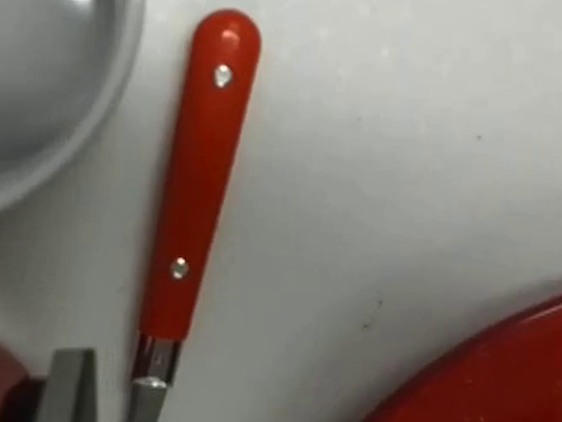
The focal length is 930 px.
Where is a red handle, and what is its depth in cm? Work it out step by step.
Location: (222, 69)
Opposite edges: (167, 339), (233, 11)
Size in the image = √((233 - 167)² + (339 - 11)²) = 335 px
Physical size ≈ 8.7 cm
Distance from the camera = focal length · physical size / size in the image = 930 · 8.7 / 335 = 24.2 cm
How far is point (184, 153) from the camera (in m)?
0.243
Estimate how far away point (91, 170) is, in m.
0.250
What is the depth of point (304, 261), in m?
0.257
